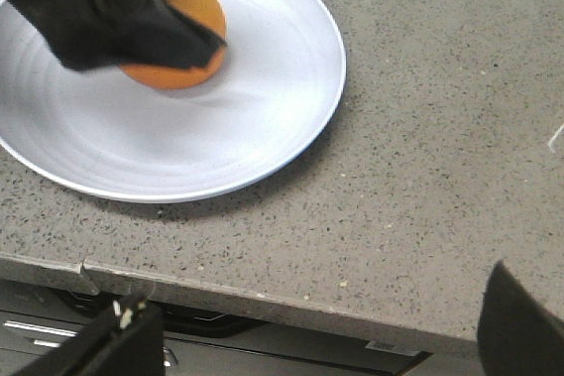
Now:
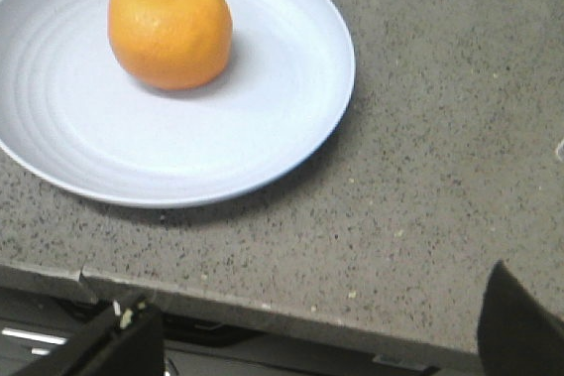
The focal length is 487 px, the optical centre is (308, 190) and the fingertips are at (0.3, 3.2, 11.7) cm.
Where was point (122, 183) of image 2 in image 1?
[121, 179]
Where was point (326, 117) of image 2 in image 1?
[319, 114]
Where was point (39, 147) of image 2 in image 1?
[39, 145]
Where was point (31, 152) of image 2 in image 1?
[31, 150]
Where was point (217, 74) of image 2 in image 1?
[212, 74]
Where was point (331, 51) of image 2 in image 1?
[323, 50]
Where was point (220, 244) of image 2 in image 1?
[216, 237]
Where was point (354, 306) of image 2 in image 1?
[345, 294]
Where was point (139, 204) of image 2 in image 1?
[137, 200]
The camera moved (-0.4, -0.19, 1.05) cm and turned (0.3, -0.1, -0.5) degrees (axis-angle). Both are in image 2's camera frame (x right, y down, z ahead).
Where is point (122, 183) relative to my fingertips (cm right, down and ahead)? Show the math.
Same point in image 1: (121, 179)
Lens distortion: small
Without the rotation = (121, 179) rotated by (-0.3, 0.1, 0.5) degrees = (122, 180)
Shift in y = 180 - 183 = -3 px, too small to triangulate
Depth ≈ 27.4 cm
Right of the camera = (x - centre x) * depth / focal length = (122 - 308) * 27.4 / 487 = -10.5 cm
Down from the camera = (y - centre y) * depth / focal length = (183 - 190) * 27.4 / 487 = -0.4 cm
Offset = (right, down, depth) - fingertips = (-10.5, -0.4, 27.4) - (0.3, 3.2, 11.7) = (-10.8, -3.6, 15.7) cm
Would closing now pinch that exact spot? no
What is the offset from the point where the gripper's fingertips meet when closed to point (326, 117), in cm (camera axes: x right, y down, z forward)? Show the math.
Same point in image 1: (319, 114)
Lens distortion: small
Without the rotation = (319, 114) rotated by (-0.3, 0.1, 0.5) degrees = (320, 117)
Shift in x = 320 - 326 = -6 px, too small to triangulate
Depth ≈ 29.7 cm
Right of the camera = (x - centre x) * depth / focal length = (326 - 308) * 29.7 / 487 = 1.1 cm
Down from the camera = (y - centre y) * depth / focal length = (117 - 190) * 29.7 / 487 = -4.5 cm
Offset = (right, down, depth) - fingertips = (1.1, -4.5, 29.7) - (0.3, 3.2, 11.7) = (0.8, -7.7, 18.0) cm
Would closing now pinch that exact spot? no
